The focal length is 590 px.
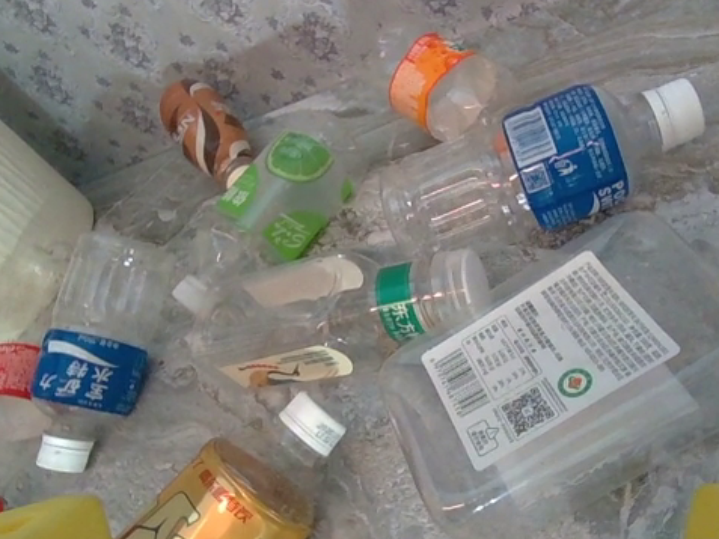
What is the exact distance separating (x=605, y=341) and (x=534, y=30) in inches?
11.95

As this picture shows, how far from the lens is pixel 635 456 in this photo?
210mm

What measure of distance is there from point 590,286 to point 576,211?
0.071 m

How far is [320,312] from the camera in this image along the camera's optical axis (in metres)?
0.301

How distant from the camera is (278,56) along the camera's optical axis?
559 mm

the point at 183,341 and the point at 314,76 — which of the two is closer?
the point at 183,341

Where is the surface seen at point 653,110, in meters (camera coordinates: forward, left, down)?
(0.274, -0.139, -0.075)

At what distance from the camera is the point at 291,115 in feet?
1.785

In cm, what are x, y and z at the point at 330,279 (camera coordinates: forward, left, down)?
(30.6, 1.4, 0.5)

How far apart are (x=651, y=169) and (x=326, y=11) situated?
12.69 inches

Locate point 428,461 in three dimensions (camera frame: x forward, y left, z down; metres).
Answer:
(0.219, -0.026, 0.073)

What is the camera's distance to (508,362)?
23.0cm

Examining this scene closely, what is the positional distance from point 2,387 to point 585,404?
0.390 meters

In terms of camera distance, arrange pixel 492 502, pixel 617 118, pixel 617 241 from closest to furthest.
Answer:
1. pixel 492 502
2. pixel 617 241
3. pixel 617 118

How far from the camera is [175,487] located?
262 mm

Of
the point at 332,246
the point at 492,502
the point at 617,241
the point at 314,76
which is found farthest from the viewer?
the point at 314,76

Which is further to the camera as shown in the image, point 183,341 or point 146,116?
point 146,116

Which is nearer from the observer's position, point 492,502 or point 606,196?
point 492,502

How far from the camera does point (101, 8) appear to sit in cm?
54.8

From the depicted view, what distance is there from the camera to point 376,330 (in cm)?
29.5

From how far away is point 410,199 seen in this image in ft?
0.988

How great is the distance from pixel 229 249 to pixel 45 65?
375 mm

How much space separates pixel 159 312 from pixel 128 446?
108mm
